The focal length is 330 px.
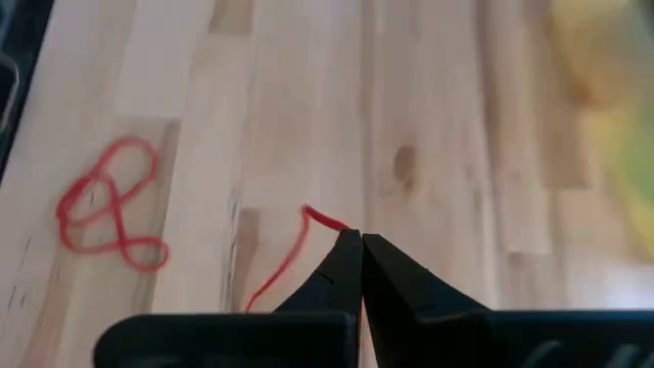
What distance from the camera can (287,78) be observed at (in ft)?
0.783

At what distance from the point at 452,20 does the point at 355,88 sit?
111 millimetres

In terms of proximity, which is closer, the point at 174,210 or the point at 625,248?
the point at 174,210

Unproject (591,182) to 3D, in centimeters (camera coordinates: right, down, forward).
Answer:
(20.0, -0.2, 25.6)

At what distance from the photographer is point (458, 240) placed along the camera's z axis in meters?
0.227

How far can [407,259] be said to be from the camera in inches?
3.23

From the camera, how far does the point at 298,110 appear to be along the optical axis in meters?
0.233

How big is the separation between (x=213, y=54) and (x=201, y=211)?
0.369 ft

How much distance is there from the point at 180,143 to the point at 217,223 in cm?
5.8

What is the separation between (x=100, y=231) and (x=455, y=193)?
22.9 cm

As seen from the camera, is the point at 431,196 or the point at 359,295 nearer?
the point at 359,295

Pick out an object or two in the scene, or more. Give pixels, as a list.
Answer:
- red rubber band (289,263)

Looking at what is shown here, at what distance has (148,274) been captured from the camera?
19.2cm

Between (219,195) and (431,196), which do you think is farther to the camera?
(431,196)

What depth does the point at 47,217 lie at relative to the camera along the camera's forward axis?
0.191 m

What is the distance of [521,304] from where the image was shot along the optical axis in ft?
0.732

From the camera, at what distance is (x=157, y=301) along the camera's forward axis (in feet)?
0.622

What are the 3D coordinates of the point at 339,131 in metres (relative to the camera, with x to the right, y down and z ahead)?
(0.004, -0.038, 0.234)
